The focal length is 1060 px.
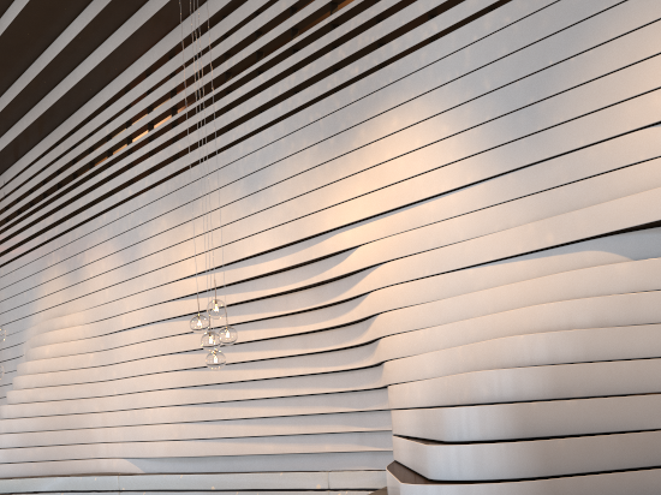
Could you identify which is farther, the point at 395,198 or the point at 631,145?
the point at 395,198

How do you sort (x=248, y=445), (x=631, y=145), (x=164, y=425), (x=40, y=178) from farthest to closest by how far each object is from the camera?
(x=40, y=178)
(x=164, y=425)
(x=248, y=445)
(x=631, y=145)

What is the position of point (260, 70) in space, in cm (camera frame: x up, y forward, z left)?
(156, 960, 63)

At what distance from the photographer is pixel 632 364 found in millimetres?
5422

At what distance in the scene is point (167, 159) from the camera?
10977mm

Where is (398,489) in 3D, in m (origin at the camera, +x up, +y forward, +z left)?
(-1.25, 5.43, -0.35)

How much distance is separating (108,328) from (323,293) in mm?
4158

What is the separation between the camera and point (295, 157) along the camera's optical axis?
8887 mm

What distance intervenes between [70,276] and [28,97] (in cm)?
228

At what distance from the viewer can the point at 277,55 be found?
30.4 feet

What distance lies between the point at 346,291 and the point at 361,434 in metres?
1.58

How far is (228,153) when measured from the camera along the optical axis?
9833 mm

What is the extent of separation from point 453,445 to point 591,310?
123 centimetres

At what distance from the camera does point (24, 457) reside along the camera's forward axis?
12.4 m

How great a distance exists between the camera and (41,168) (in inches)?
575

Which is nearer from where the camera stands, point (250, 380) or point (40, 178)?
point (250, 380)

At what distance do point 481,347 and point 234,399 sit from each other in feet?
15.1

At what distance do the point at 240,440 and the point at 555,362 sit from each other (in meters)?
5.27

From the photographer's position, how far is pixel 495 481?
503cm

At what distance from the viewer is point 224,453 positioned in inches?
408

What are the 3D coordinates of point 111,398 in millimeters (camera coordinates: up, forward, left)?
(-1739, 12043, 2537)

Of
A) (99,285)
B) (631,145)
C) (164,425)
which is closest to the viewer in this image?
(631,145)

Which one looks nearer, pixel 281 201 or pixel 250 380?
pixel 281 201
